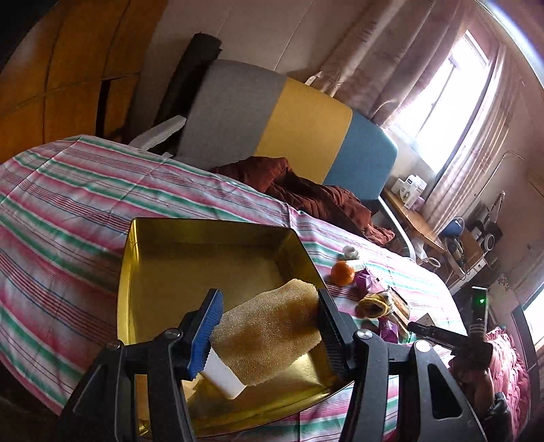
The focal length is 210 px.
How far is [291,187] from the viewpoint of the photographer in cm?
67.2

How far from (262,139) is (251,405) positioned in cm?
98.2

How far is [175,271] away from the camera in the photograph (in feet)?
0.929

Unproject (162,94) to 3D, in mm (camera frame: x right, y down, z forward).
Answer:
(-651, -883, 951)

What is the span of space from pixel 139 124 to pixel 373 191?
1.546m

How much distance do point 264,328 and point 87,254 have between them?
30.4cm

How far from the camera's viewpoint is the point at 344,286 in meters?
0.410

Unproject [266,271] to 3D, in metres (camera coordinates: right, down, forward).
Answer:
(-0.001, 0.059, 0.354)

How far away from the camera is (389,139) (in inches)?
37.83

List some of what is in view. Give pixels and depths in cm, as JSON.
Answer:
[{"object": "gold tin box", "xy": [204, 258], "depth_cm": 32.1}, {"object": "chair", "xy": [289, 125], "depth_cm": 88.8}, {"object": "white block", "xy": [221, 377], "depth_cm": 18.2}, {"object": "yellow sponge", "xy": [265, 343], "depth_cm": 9.0}]

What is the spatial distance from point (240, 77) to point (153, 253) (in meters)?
0.913

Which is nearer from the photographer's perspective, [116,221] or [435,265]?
[116,221]

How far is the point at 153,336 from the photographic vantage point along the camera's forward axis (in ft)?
0.672

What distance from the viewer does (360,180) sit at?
1.044 m

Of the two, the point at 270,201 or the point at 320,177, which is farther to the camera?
the point at 320,177

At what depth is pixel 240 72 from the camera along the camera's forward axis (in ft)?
2.475

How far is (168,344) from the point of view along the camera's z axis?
0.066 meters
